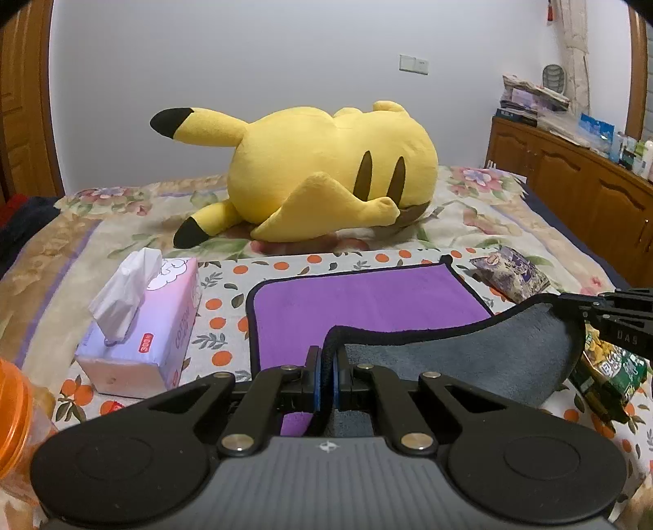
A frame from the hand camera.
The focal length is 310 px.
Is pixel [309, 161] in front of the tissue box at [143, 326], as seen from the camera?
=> no
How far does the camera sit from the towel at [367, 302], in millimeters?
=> Maybe 352 mm.
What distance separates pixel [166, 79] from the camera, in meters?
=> Somewhere near 1.034 m.
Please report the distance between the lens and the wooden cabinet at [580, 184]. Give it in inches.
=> The depth is 38.3 in.
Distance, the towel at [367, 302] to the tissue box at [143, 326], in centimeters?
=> 24.1 cm or so.
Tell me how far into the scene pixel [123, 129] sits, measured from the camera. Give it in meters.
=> Pixel [123, 129] sits about 1.109 m away.
